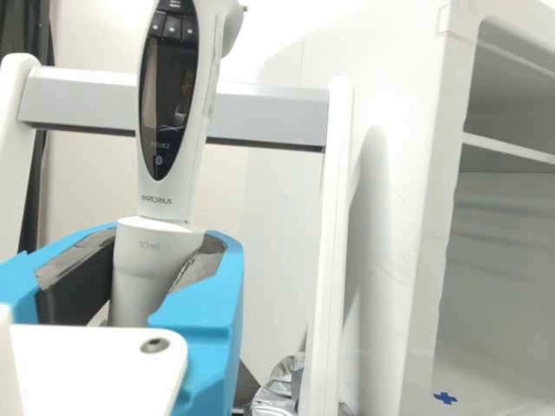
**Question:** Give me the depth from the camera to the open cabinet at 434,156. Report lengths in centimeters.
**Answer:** 28.2 centimeters.

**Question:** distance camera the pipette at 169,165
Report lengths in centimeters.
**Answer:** 11.4 centimeters.

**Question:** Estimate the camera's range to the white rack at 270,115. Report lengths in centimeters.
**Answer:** 30.4 centimeters.

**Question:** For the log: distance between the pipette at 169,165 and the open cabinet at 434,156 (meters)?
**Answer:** 0.225 meters.

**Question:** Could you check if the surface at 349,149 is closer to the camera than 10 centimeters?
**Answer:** Nope.

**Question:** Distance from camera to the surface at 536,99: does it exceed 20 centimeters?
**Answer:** Yep.

